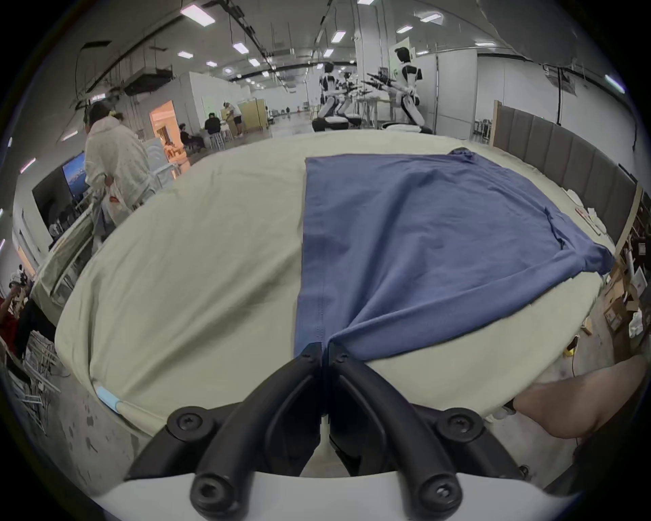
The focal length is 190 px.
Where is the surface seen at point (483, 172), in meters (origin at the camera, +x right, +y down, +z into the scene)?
(0.402, -0.227, 0.347)

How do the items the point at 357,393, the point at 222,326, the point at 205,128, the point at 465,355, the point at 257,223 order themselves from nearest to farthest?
the point at 357,393
the point at 465,355
the point at 222,326
the point at 257,223
the point at 205,128

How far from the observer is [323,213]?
8.63 inches

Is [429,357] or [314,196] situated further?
[314,196]

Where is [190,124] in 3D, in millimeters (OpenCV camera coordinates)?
(-4564, -4630, 4331)

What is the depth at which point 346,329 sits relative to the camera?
11.3cm

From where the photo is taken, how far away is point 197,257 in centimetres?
19.8

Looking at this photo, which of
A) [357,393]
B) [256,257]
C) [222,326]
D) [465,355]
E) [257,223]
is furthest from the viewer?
[257,223]

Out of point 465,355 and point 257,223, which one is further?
point 257,223

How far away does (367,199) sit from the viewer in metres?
0.237

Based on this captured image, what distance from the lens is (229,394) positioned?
0.095m

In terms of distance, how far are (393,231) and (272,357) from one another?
0.161 metres

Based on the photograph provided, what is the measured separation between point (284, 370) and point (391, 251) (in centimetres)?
13.1

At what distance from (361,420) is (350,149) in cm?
58.3

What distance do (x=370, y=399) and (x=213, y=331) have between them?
125 mm

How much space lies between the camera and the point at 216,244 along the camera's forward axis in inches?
8.37

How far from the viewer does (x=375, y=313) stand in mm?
123

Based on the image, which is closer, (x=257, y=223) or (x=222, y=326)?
(x=222, y=326)

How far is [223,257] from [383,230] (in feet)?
0.562

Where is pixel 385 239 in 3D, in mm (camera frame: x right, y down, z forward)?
(56, -21, 177)

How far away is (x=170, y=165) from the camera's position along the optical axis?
4.505 ft

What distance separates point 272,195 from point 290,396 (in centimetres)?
29.1

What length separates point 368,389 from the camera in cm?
6.7
